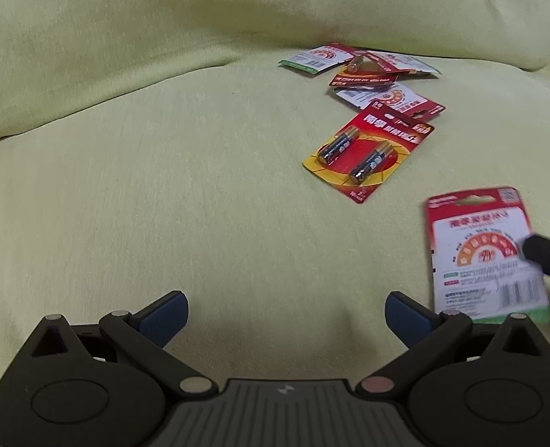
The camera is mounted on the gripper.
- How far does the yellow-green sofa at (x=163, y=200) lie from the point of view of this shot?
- around 24.1 centimeters
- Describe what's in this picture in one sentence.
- Black gripper fingers reach over a pale yellow-green fabric surface scattered with several red and white blister cards, one showing two small cylinders that look like batteries.
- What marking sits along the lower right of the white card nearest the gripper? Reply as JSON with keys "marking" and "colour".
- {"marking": "barcode", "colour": "black on white"}
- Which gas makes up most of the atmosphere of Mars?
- Carbon dioxide
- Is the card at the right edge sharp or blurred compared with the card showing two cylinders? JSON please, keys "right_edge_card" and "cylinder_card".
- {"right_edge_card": "blurred", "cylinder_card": "sharper"}
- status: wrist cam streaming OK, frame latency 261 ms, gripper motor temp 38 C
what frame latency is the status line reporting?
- 261 ms
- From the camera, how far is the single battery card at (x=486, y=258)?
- around 16.5 centimeters
